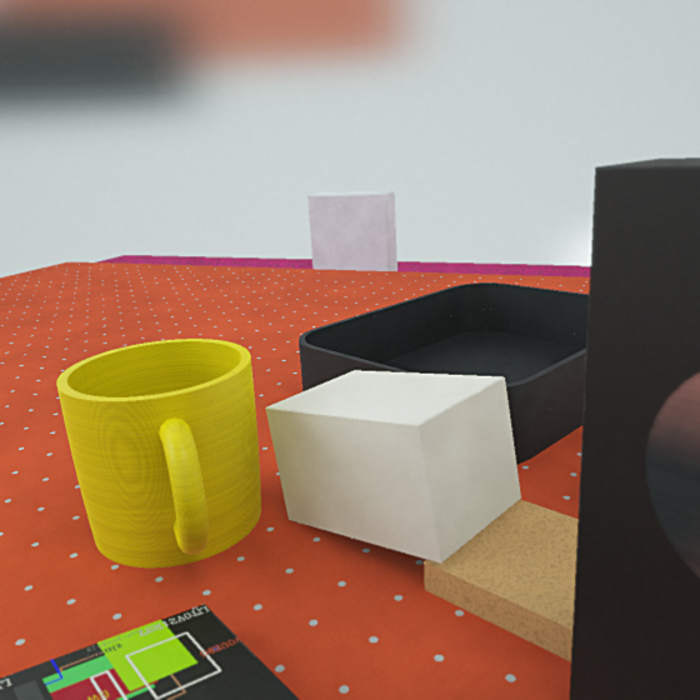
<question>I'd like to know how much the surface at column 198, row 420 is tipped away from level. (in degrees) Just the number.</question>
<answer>89</answer>
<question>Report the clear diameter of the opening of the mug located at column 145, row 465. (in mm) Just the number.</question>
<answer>66</answer>
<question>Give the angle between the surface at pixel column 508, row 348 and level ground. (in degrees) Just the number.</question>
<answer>0</answer>
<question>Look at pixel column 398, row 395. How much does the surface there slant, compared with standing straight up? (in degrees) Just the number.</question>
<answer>81</answer>
